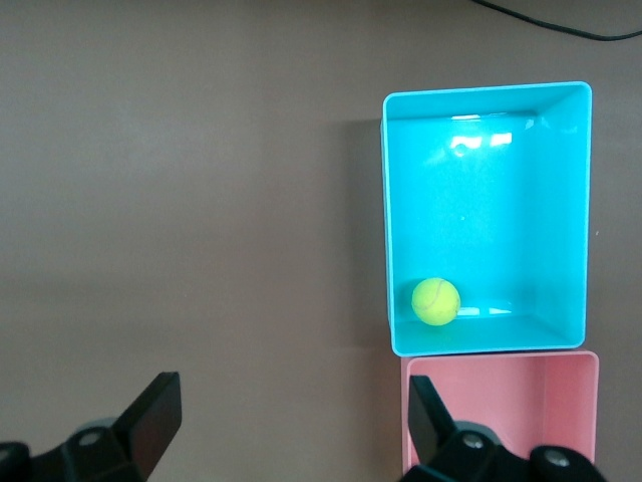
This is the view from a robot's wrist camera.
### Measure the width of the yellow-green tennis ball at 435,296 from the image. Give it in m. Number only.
0.06

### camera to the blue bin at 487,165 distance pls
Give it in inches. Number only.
22

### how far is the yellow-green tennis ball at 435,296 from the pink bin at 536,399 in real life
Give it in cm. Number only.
25

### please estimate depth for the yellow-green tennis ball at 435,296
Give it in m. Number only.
0.53

